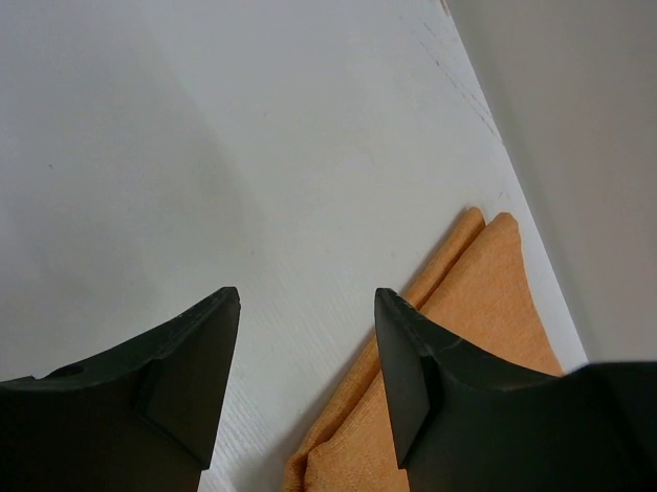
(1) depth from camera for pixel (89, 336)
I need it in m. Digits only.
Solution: 0.191
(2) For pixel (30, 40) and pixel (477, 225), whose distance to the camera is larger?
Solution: pixel (477, 225)
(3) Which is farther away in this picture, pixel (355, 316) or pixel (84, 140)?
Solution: pixel (355, 316)
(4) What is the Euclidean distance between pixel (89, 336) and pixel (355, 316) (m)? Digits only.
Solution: 0.176
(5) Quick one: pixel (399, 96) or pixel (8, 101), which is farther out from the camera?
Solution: pixel (399, 96)
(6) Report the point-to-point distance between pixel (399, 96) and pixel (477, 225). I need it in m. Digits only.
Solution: 0.152
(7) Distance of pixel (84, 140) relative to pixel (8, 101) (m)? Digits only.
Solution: 0.033
